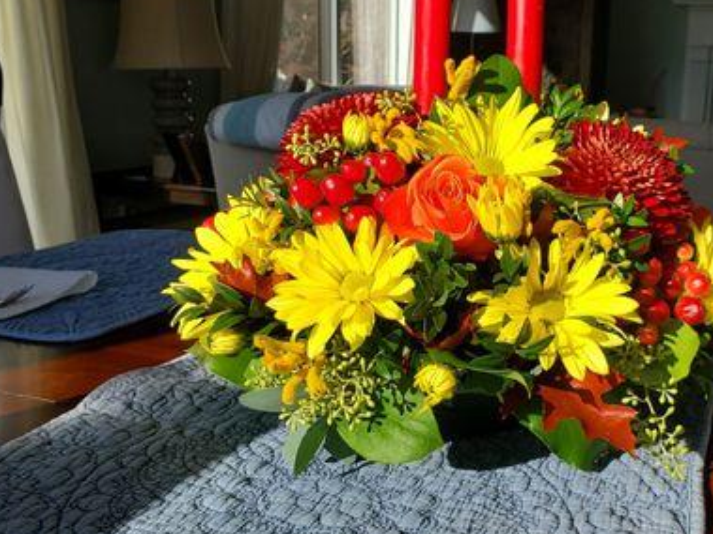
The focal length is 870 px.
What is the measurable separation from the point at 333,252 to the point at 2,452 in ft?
0.91

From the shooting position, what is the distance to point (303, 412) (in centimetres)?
50

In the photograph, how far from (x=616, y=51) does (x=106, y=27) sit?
396 cm

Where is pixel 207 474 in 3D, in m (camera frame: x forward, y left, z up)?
(0.56, 0.09, -0.13)

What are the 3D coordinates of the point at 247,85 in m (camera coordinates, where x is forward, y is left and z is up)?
(4.32, 0.53, 0.89)

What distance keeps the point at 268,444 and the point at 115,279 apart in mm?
531

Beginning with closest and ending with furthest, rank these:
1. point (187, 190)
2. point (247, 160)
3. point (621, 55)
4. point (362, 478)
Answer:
point (362, 478) → point (247, 160) → point (187, 190) → point (621, 55)

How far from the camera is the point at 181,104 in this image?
3415 mm

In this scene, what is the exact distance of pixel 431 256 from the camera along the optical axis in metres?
0.48

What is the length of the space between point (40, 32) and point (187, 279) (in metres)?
2.71

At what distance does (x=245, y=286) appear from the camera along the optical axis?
53 cm

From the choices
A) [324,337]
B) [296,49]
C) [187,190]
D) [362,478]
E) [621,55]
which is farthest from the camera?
[621,55]

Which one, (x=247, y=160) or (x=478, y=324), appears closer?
(x=478, y=324)

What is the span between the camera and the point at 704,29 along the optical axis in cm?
584

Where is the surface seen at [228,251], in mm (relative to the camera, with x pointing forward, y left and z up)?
(550, 79, 10)

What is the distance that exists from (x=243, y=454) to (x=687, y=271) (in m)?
0.31

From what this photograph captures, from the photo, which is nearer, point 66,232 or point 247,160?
point 247,160

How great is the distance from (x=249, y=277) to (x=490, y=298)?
0.50ft

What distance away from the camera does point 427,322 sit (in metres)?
0.49

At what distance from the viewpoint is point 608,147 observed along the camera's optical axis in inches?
20.8

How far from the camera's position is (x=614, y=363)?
0.50 meters

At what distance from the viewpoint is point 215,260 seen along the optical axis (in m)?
0.56

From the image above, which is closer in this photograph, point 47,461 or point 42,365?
point 47,461
